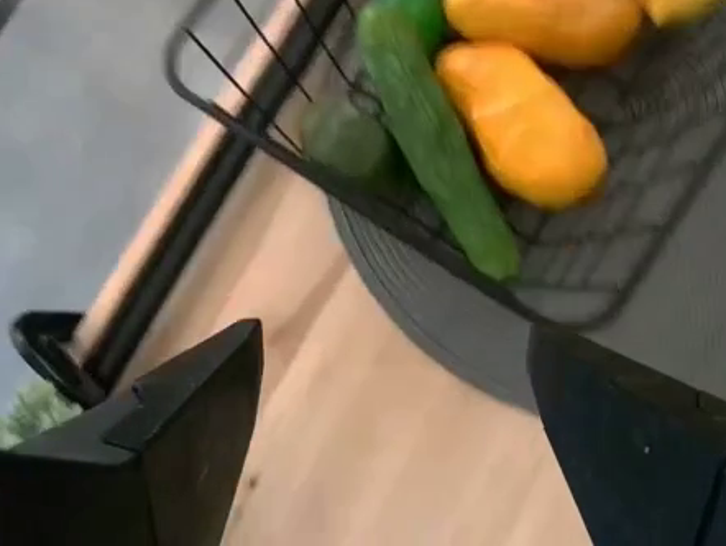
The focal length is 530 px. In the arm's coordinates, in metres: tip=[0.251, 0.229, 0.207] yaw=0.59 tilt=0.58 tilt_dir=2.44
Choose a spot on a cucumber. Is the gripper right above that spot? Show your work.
Cucumber: at (422, 120)
Where the gripper would land: (440, 358)
Gap right in the picture ≈ -0.004 m
Gap up in the picture ≈ 0.124 m
Picture right, in the arm's axes = (cos(yaw), sin(yaw)) = (cos(0.59), sin(0.59)) = (0.831, 0.556)
Picture up, in the arm's axes = (-sin(yaw), cos(yaw)) = (-0.556, 0.831)
Move = gap right × picture right + gap up × picture up = -0.004 × (0.831, 0.556) + 0.124 × (-0.556, 0.831) = (-0.072, 0.101) m
New position = tip + move = (0.251, 0.229) + (-0.072, 0.101) = (0.179, 0.330) m
Length of the move = √((-0.072)² + 0.101²) = 0.124 m
Lined up (within 0.02 m)? 0.124 ≥ 0.02, so no
